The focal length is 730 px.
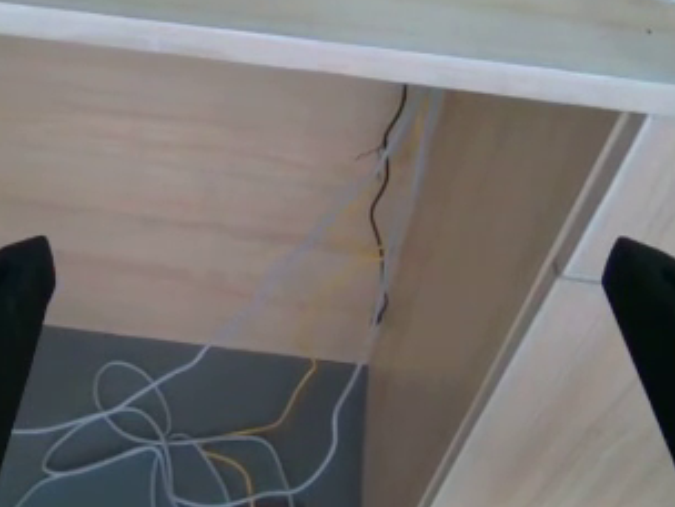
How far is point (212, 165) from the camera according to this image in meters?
1.045

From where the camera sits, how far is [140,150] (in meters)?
1.034

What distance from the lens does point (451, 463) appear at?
0.688 m

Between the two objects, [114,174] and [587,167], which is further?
[114,174]

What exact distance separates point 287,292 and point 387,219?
0.785 ft

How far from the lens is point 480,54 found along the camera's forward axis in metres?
0.381

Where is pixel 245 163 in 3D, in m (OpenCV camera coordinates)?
(-0.128, -0.124, 1.037)

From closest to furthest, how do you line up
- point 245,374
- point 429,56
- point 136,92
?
point 429,56 → point 136,92 → point 245,374

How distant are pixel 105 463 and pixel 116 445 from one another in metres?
0.034

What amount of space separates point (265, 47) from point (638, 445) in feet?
1.507

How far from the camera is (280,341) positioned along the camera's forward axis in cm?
131.9

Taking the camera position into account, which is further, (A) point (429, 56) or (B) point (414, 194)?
(B) point (414, 194)

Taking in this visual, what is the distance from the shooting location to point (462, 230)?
756 millimetres

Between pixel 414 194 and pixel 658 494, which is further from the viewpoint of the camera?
pixel 414 194

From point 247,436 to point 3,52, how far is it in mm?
699

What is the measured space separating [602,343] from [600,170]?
0.137 meters

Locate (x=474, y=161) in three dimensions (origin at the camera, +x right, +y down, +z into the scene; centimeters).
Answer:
(13.3, -8.8, 74.0)

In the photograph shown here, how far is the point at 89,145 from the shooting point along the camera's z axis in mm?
1033

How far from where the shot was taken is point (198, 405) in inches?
49.71

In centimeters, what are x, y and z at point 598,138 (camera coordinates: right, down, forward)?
(15.5, -6.7, 45.8)

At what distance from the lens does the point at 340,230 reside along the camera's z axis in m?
1.110

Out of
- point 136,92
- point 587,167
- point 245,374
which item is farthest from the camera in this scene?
point 245,374

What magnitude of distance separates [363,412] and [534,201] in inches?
31.42
